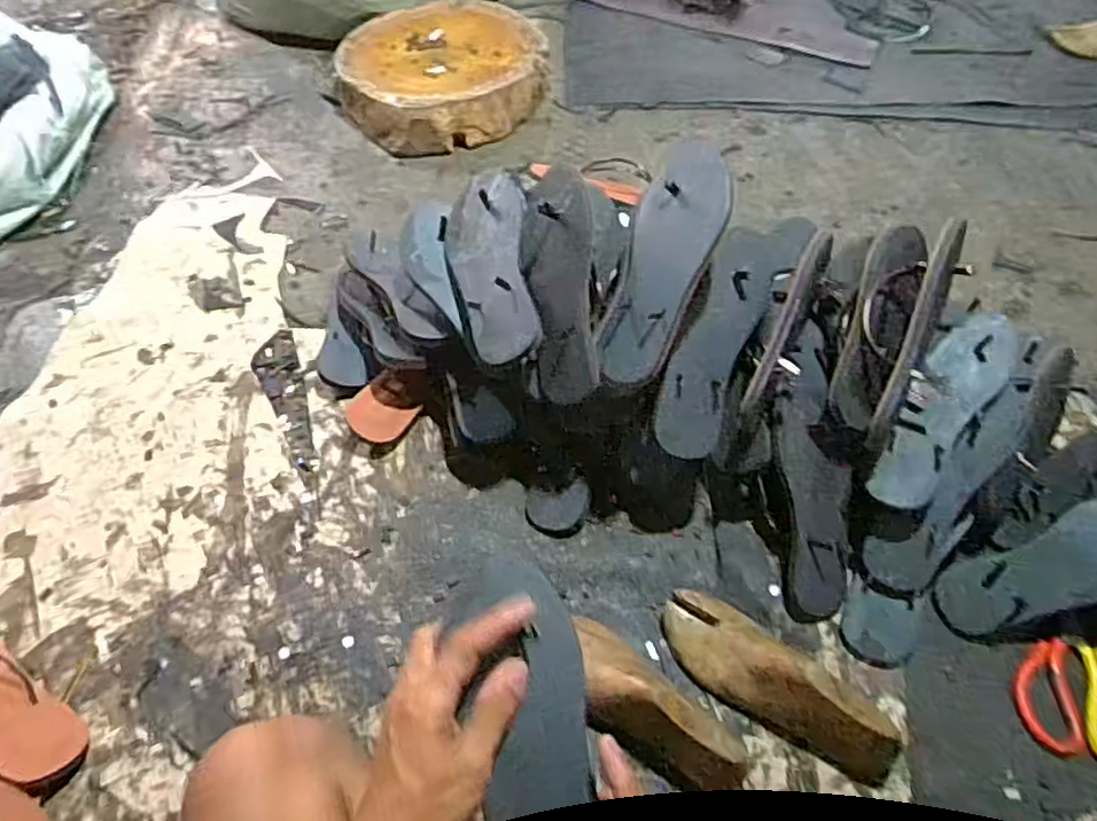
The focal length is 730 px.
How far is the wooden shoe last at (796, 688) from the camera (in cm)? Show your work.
Edges: (662, 612), (894, 763)
Physical size ≈ 26.7 cm
Size in pixels = √((894 − 662)² + (763 − 612)²) = 277 px
Depth = focal length × physical size ÷ size in pixels = 730 × 26.7 ÷ 277 = 70.4 cm
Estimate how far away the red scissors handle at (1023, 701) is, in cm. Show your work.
Edges: (1040, 641), (1060, 757)
Physical size ≈ 11.7 cm
Size in pixels = √((1060 − 1040)² + (757 − 641)²) = 118 px
Depth = focal length × physical size ÷ size in pixels = 730 × 11.7 ÷ 118 = 72.4 cm
